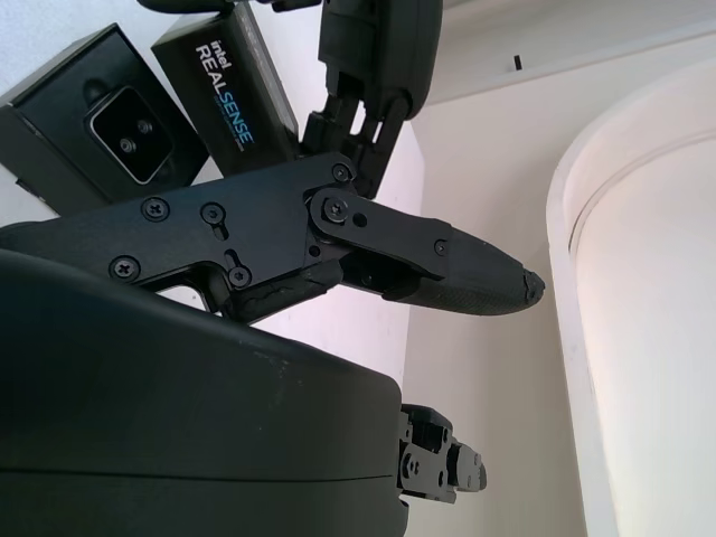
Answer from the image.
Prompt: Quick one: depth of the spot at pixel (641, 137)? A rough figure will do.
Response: Roughly 38 in from the viewpoint.

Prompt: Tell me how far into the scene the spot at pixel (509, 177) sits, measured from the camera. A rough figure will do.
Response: About 45 in.

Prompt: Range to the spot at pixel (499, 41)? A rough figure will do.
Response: About 59 in.

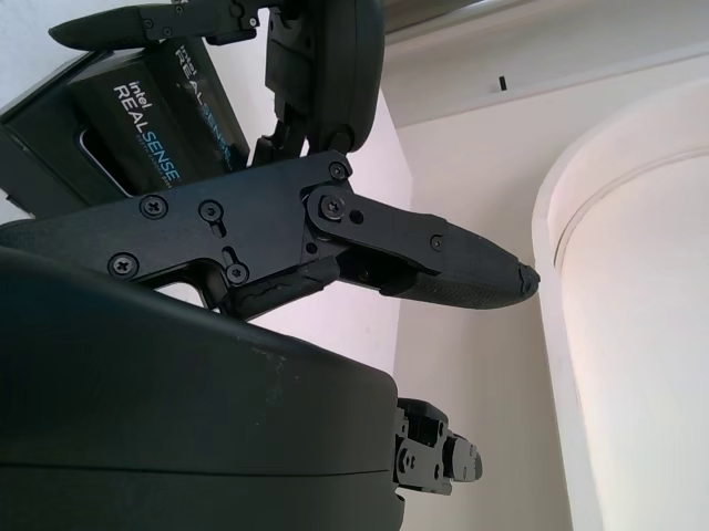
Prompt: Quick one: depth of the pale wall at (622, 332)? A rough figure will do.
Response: Roughly 34 in from the viewpoint.

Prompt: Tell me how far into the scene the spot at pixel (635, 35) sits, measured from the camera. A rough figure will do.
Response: About 50 in.

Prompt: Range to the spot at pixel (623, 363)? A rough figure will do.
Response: About 33 in.

